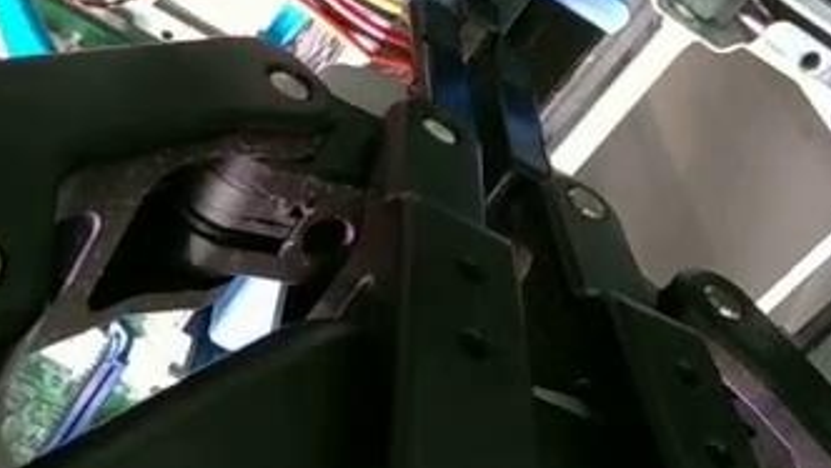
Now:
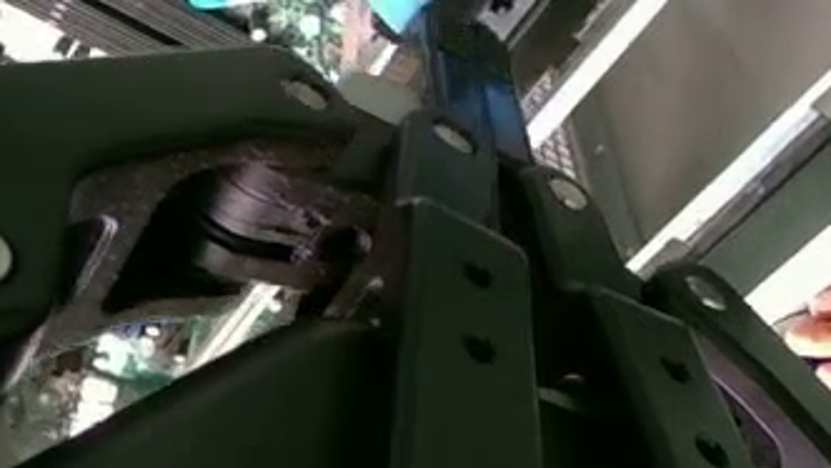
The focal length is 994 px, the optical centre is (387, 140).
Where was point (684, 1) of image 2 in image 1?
[648, 145]
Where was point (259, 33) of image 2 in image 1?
hidden
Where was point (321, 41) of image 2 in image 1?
hidden
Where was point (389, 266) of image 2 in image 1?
on the gripper
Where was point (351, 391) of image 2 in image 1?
on the gripper
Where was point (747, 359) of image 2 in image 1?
on the gripper
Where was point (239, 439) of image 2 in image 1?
on the gripper
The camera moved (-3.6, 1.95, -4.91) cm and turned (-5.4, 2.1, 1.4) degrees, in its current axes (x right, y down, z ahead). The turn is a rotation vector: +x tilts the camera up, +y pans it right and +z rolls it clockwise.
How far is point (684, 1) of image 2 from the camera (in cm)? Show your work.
Same point in image 1: (648, 145)
Lens distortion: small
Corrected for the turn = (648, 145) rotated by (5.4, -2.1, -1.4) degrees = (609, 46)
Parallax in x = 609 − 684 = -75 px
Pixels from centre = 609 − 387 = 222 px
Depth = (focal length × move right − pixels from centre × move ahead) ÷ parallax = (994 × (-3.6) − 222 × (-4.91)) ÷ (-75) = (-3578.4 − (-1090.02)) ÷ (-75) = -2488.38 ÷ (-75) = 33.2 cm
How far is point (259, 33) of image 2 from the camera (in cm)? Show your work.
Same point in image 1: hidden, so can't triangulate
Estimated depth ≈ 36.3 cm
